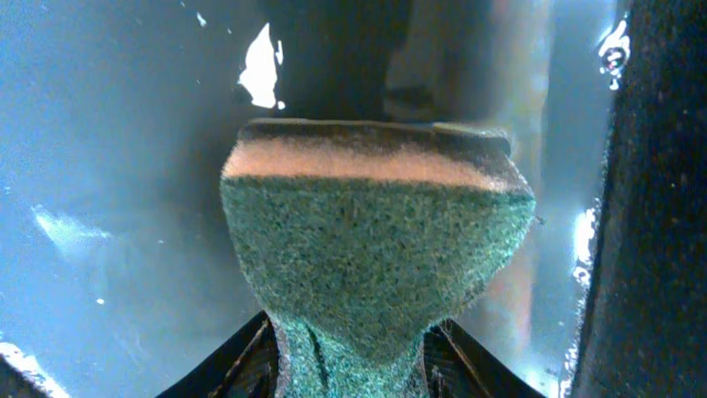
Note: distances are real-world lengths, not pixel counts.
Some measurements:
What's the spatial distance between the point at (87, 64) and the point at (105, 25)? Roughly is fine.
1 centimeter
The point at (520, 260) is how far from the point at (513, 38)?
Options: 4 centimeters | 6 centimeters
6 centimeters
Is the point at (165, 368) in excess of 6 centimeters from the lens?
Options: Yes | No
Yes
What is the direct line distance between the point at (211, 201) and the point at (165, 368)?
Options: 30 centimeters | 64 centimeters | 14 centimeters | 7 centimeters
7 centimeters
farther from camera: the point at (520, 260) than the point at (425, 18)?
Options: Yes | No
Yes
